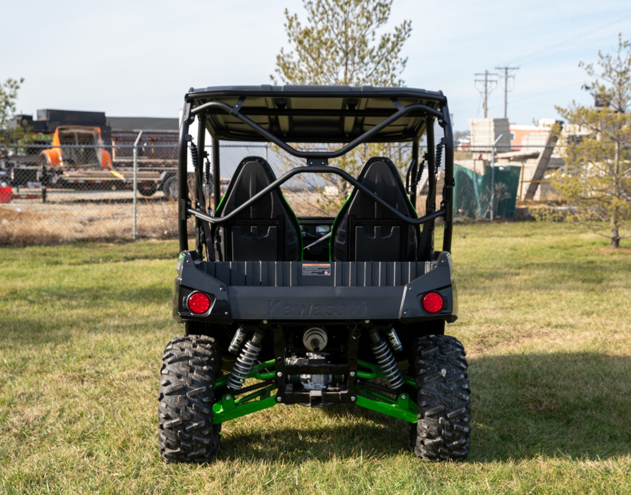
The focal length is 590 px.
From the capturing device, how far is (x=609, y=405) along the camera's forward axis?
3.86 metres

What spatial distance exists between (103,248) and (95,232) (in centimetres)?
122

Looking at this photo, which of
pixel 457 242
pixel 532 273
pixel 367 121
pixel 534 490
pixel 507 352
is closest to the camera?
pixel 534 490

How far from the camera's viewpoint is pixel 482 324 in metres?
5.84

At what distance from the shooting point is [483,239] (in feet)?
39.0

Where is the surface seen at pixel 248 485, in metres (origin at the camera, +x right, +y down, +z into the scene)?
(-0.32, 1.15, 2.86)

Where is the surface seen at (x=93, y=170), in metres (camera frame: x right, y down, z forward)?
(-6.96, -2.43, 18.59)

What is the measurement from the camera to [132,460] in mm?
3123

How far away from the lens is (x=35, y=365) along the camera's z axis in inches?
181

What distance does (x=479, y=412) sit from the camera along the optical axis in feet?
12.4

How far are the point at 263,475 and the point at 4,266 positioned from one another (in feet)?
23.9

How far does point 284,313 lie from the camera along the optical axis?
2846 mm

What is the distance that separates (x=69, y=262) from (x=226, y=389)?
6919 millimetres

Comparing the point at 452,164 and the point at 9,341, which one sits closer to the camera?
the point at 452,164

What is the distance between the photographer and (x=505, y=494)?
9.14ft

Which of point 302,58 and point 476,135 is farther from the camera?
point 476,135

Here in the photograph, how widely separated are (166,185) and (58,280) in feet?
29.7

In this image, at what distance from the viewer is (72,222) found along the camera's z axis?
39.5 ft

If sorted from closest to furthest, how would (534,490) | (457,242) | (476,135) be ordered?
(534,490) → (457,242) → (476,135)

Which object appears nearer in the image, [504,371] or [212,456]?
[212,456]

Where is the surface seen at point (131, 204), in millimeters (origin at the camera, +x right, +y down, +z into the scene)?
(-4752, -1098, 15289)

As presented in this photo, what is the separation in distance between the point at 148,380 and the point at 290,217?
187 cm

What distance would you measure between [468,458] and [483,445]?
216 mm
